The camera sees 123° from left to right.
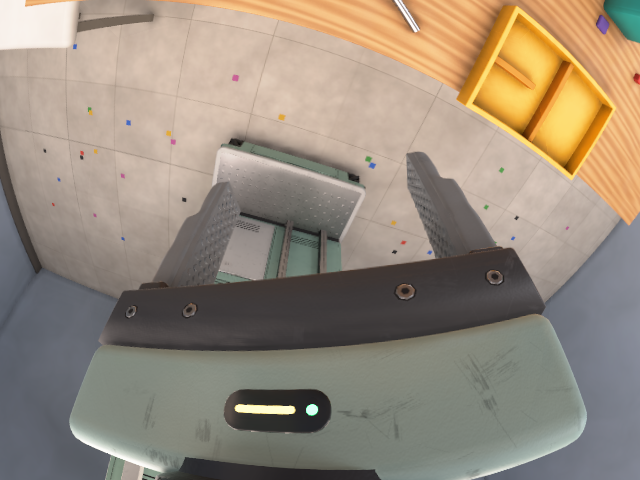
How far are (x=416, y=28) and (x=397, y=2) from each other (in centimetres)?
4.0

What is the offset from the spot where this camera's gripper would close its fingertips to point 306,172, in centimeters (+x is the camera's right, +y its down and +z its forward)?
(-4.8, -21.3, 89.9)

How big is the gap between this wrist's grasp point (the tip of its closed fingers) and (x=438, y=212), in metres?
0.07

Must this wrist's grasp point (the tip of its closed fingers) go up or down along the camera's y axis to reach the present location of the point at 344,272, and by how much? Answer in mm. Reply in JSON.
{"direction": "down", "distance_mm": 37}

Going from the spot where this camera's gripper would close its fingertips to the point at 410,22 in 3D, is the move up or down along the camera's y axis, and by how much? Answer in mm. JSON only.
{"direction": "up", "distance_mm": 230}

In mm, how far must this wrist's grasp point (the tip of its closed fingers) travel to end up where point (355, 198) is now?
983

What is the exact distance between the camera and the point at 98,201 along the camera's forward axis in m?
1.32

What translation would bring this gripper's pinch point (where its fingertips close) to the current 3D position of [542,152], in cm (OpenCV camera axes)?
(33.8, -10.3, 19.9)

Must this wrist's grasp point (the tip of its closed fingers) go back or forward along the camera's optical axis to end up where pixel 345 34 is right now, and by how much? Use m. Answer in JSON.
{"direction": "forward", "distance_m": 0.153}

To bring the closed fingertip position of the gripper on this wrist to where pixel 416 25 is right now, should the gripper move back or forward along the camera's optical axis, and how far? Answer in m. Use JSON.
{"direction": "forward", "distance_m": 0.129}

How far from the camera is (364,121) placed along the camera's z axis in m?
1.07

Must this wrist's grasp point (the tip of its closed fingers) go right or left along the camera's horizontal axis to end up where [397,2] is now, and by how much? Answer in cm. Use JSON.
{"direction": "right", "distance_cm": 9.1}

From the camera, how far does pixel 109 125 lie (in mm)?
1048

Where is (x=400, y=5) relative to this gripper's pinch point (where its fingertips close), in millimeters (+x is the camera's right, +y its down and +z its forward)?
(95, -245, 113)

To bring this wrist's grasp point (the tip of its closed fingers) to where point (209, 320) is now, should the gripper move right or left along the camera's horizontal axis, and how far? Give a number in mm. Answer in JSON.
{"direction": "left", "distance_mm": 24}

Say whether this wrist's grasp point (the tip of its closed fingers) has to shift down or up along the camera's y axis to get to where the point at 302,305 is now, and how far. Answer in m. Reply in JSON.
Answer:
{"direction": "down", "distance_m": 0.044}

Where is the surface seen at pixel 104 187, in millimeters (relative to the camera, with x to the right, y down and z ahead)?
(-1134, -276, 1263)

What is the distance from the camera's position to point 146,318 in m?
0.07
